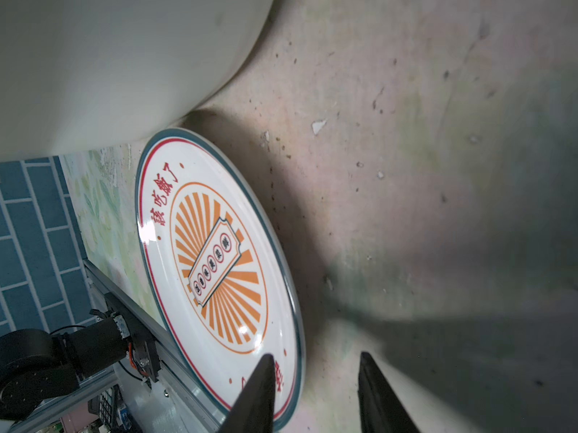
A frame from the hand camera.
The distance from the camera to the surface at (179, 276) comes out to 20.1 centimeters.
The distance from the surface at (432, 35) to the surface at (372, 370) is 9.4 centimeters.
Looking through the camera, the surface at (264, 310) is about 13.1 centimeters away.
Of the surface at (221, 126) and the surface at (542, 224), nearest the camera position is the surface at (542, 224).
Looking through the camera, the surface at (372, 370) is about 7.6 centimeters away.
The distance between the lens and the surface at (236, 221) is 13.2 centimeters.
